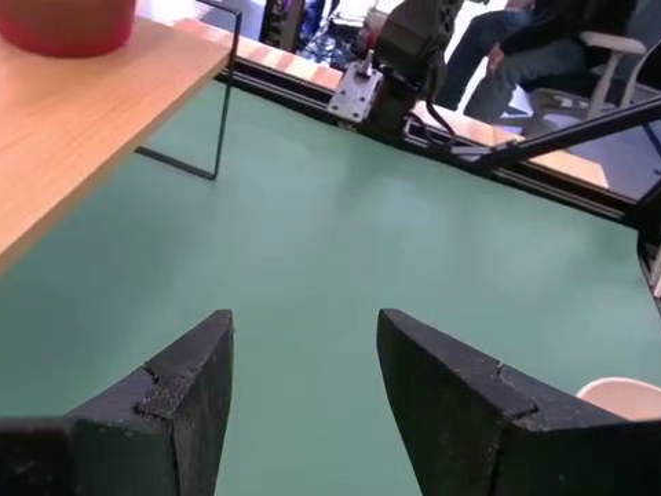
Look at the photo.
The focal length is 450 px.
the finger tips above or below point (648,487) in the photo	Above
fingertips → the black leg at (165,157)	44.9 cm
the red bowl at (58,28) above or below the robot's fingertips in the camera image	Above
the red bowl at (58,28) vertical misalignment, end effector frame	9.7 cm up
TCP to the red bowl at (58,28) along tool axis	24.3 cm
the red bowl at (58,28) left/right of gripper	Left
